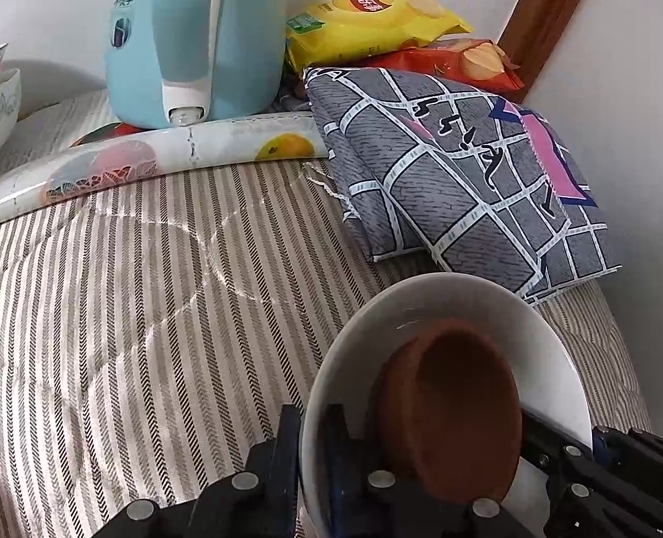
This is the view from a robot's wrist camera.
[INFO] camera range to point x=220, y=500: 6.1 centimeters
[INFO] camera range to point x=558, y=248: 24.4 centimeters
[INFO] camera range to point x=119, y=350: 13.2 centimeters
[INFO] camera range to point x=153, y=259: 16.4 centimeters
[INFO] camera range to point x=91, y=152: 16.5 centimeters
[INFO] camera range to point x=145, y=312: 14.6 centimeters
